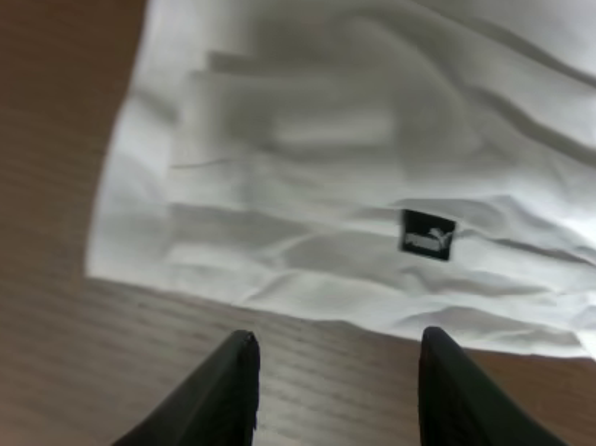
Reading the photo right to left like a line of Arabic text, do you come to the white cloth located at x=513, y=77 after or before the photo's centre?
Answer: before
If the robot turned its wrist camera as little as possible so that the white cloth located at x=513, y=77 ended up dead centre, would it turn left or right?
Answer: right
